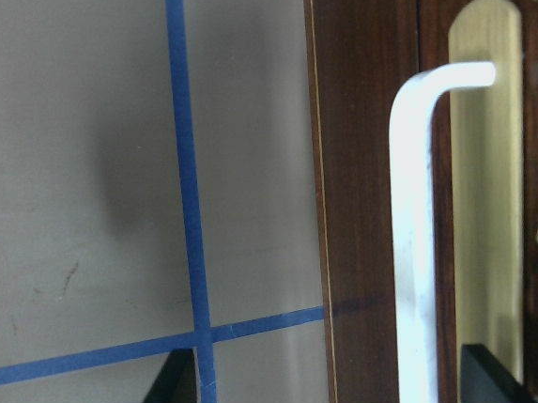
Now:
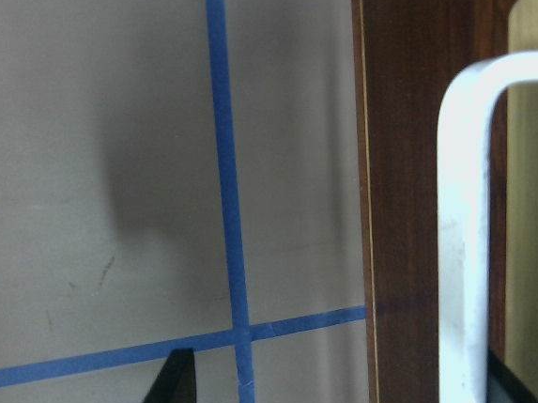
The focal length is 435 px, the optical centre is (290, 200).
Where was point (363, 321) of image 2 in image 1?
[321, 321]
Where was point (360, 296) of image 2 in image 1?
[317, 297]
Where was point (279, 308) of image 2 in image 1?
[239, 310]
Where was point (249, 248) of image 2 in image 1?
[210, 253]
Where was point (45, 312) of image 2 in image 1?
[9, 317]
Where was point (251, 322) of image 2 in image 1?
[212, 324]
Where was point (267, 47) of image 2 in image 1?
[225, 64]
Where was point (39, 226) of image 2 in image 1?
[4, 234]
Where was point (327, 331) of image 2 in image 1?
[285, 331]
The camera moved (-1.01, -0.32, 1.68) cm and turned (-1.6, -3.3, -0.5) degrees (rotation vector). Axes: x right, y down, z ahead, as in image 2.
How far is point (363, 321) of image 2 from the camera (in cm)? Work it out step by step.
Match in image 1: (321, 321)
Lens distortion: small
Corrected for the turn = (321, 321) rotated by (1.6, 3.3, 0.5) degrees = (345, 309)
Parallax in x = 345 - 363 = -18 px
Pixels from centre = 345 - 290 = 55 px
Depth = (focal length × move right - pixels from centre × move ahead) / parallax = (435 × (-1.01) - 55 × 1.68) / (-18) = (-439.35 - 92.4) / (-18) = -531.75 / (-18) = 29.5 cm
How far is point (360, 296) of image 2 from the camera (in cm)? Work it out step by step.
Match in image 1: (317, 297)
Lens distortion: small
Corrected for the turn = (317, 297) rotated by (1.6, 3.3, 0.5) degrees = (341, 285)
Parallax in x = 341 - 360 = -19 px
Pixels from centre = 341 - 290 = 51 px
Depth = (focal length × move right - pixels from centre × move ahead) / parallax = (435 × (-1.01) - 51 × 1.68) / (-19) = (-439.35 - 85.68) / (-19) = -525.03 / (-19) = 27.6 cm
